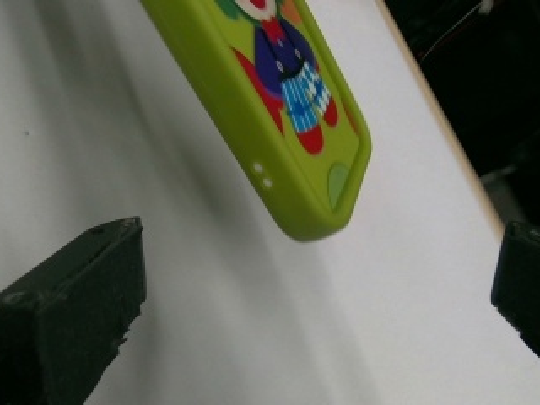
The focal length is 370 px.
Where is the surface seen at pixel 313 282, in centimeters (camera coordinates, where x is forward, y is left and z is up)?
(18.4, -2.2, -4.0)

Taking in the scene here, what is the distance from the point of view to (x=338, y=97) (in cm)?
13.9

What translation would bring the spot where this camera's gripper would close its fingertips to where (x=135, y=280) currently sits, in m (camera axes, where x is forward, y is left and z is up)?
(-0.030, 0.042, -0.009)

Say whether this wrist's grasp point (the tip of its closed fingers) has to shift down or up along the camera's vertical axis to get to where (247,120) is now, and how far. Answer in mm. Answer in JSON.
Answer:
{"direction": "up", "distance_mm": 28}

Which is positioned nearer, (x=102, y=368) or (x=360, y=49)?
(x=102, y=368)

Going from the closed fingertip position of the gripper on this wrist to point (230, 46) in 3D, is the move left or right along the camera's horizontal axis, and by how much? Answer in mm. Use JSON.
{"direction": "left", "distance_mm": 22}

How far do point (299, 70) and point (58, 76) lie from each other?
0.094 meters

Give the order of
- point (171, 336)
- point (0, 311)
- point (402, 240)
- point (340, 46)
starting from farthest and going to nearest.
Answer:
point (340, 46)
point (402, 240)
point (171, 336)
point (0, 311)

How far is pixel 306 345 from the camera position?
16.6 centimetres

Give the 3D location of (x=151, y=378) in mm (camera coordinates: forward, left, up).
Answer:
(122, 39, -59)

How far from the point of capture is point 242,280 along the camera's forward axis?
0.158 meters

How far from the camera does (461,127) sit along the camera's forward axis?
127.2cm

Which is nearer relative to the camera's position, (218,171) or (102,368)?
(102,368)

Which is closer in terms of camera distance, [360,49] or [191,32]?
[191,32]

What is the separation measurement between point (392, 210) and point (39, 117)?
0.214m

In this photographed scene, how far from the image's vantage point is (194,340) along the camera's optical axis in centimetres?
13.6

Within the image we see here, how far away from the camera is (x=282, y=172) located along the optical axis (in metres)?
0.093

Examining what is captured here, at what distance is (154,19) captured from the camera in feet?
0.275

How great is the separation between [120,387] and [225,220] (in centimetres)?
7.6

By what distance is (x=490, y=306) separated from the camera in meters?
0.299

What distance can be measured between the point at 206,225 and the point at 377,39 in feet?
0.995

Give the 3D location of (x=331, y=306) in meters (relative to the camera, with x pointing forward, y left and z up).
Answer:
(0.186, -0.032, -0.053)

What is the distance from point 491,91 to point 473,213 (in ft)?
3.580

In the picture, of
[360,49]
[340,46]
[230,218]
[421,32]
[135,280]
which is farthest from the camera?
[421,32]

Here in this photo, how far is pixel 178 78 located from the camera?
0.589 feet

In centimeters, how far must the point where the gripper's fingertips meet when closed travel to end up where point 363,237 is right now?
12.3
